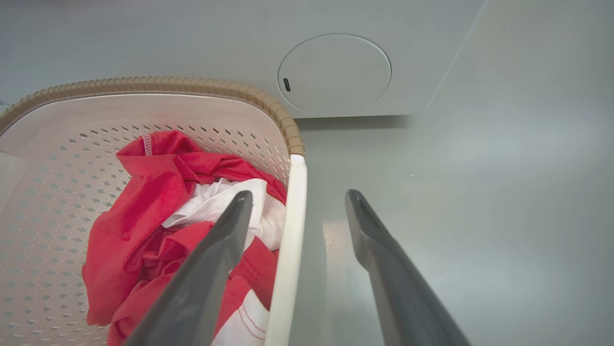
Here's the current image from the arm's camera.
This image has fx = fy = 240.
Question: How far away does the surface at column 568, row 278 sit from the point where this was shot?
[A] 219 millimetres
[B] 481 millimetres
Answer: A

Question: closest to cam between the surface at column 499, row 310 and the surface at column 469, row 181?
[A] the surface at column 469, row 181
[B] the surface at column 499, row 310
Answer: B

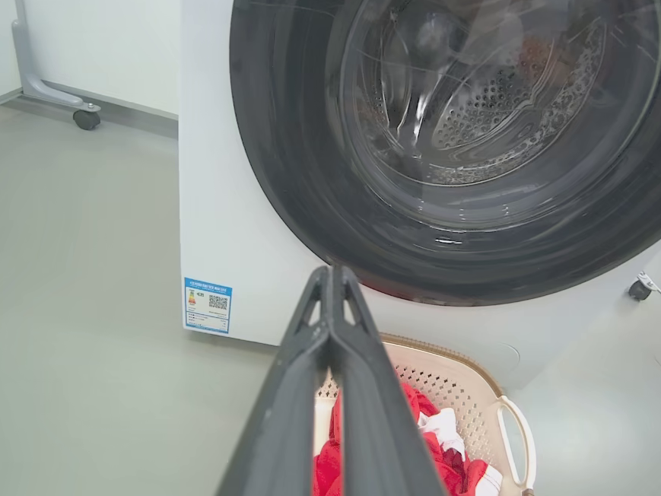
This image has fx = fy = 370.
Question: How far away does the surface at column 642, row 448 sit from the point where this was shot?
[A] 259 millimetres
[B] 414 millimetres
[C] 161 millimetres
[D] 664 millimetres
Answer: D

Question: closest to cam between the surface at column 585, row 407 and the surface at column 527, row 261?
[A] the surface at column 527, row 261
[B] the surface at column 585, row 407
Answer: A

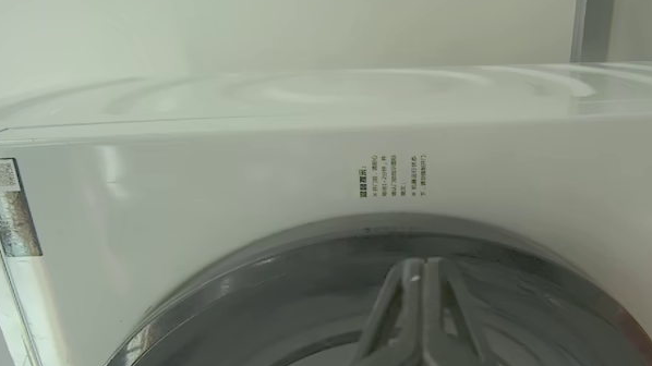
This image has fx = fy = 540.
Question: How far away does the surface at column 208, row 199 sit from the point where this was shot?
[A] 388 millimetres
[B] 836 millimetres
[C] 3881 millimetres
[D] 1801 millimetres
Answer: A

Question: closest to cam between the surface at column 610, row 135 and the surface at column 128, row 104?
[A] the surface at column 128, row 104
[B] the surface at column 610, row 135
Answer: B

